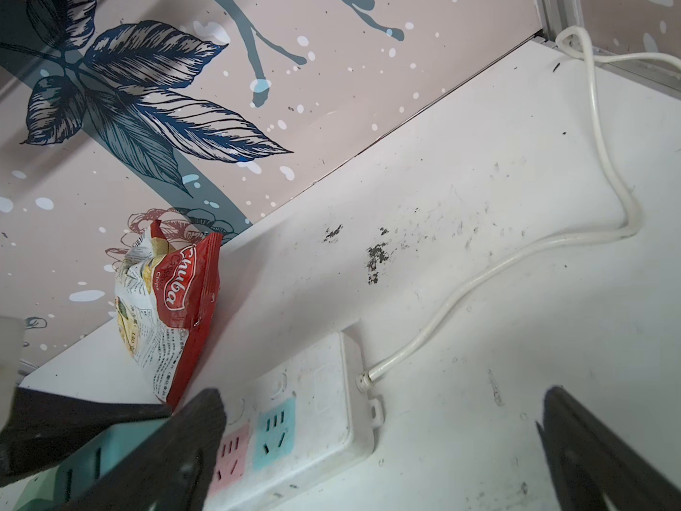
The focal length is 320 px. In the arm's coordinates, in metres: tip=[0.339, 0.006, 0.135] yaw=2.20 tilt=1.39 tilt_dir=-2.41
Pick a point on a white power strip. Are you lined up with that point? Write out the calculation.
White power strip: at (302, 418)
Where the gripper would land, going straight down: (504, 501)
Gap right in the picture ~ -0.114 m
Gap up in the picture ~ 0.049 m
Picture right, in the arm's axes = (cos(yaw), sin(yaw)) = (cos(2.20), sin(2.20)) = (-0.589, 0.808)
Picture up, in the arm's axes = (-sin(yaw), cos(yaw)) = (-0.808, -0.589)
Move = gap right * picture right + gap up * picture up = -0.114 * (-0.589, 0.808) + 0.049 * (-0.808, -0.589) = (0.028, -0.121) m
New position = tip + move = (0.339, 0.006) + (0.028, -0.121) = (0.367, -0.115) m
Distance to move = sqrt(0.028**2 + (-0.121)**2) = 0.124 m
Lined up (within 0.02 m)? 0.124 >= 0.02, so no
